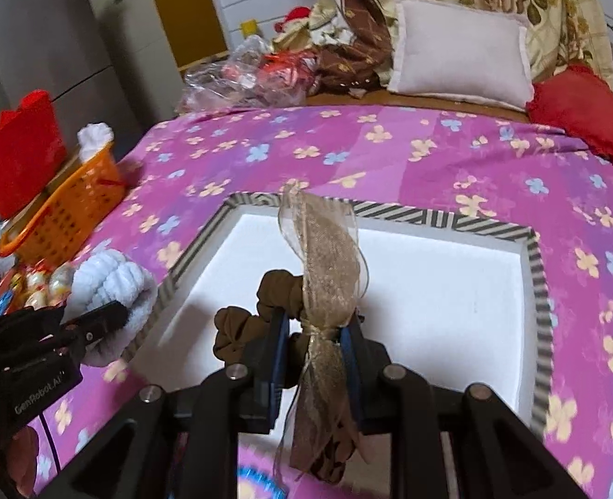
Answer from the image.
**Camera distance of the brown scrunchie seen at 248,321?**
Looks like 13.5 cm.

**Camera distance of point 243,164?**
Looks like 44.7 cm.

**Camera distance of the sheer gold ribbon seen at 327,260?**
Looks like 11.0 cm.

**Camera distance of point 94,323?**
Looks like 13.2 cm.

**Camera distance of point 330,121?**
Looks like 49.5 cm.

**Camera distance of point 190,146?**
Looks like 56.4 cm.

